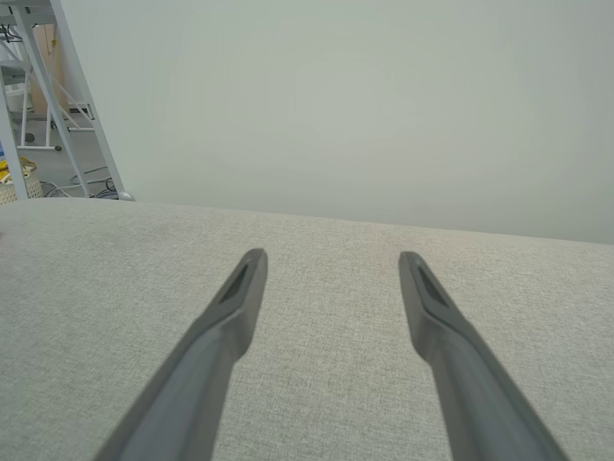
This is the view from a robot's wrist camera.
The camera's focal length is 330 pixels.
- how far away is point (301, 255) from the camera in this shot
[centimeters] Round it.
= 36
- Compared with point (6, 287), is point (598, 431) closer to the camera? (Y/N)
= Y
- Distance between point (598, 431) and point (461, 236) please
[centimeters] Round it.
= 24
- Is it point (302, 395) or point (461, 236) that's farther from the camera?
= point (461, 236)
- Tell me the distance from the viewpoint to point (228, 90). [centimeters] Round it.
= 62
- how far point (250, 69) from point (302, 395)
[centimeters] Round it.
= 54
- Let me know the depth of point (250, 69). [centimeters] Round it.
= 58
